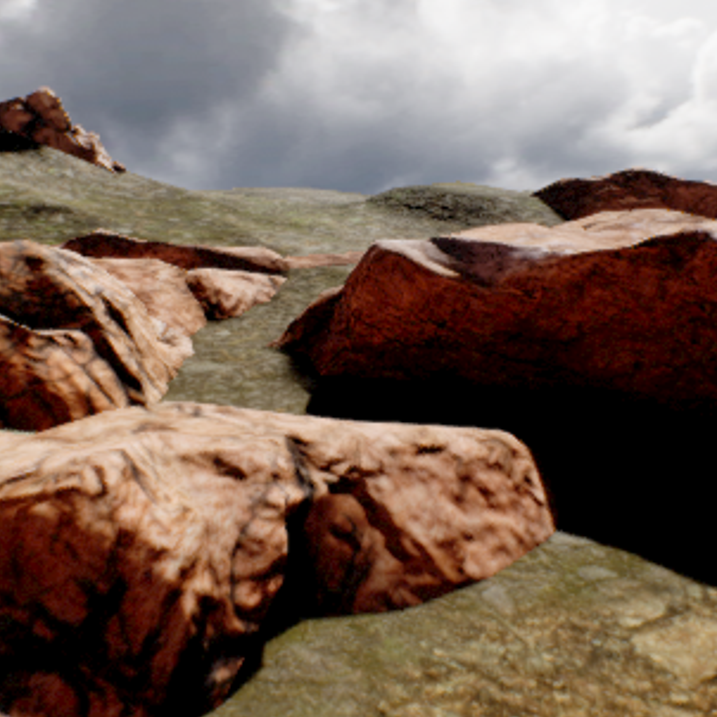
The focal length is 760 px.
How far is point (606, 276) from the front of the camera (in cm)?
2540

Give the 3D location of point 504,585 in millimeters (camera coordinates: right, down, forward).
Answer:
(3301, 5031, 17871)

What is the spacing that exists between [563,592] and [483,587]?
5.86 ft

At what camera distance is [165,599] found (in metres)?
13.5

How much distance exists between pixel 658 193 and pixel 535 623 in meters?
60.1

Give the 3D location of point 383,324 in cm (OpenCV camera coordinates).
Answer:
(95, -145, 2928)

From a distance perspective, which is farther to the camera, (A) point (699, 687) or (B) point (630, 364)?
(B) point (630, 364)

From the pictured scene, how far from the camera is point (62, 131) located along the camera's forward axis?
7758 cm

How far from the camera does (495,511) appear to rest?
19.5 meters

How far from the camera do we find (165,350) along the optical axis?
31790 mm

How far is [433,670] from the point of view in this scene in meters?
15.0

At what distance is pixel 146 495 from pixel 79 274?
15.6 m

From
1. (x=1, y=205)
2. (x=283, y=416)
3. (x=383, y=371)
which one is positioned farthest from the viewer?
(x=1, y=205)

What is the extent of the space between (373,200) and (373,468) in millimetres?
60038

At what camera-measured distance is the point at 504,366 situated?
29.2 meters

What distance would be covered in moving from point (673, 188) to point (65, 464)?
65047 mm

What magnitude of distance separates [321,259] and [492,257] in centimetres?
2204

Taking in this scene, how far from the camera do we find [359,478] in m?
18.2

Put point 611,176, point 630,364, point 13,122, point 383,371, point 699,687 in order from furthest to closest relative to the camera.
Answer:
point 13,122 → point 611,176 → point 383,371 → point 630,364 → point 699,687

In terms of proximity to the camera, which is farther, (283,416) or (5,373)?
(5,373)

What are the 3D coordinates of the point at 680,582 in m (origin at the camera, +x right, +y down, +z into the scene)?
(7.35, 5.02, 18.04)

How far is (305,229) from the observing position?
202ft

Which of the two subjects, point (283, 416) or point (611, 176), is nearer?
point (283, 416)
